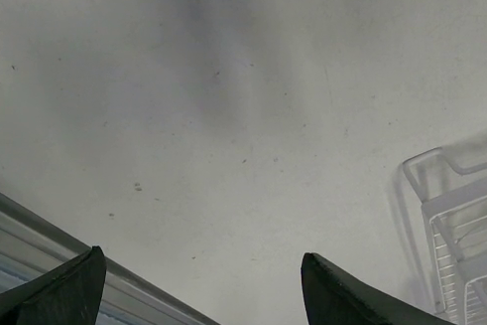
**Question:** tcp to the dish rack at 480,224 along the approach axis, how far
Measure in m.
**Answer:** ~0.177 m

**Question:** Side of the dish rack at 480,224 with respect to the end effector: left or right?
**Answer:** right

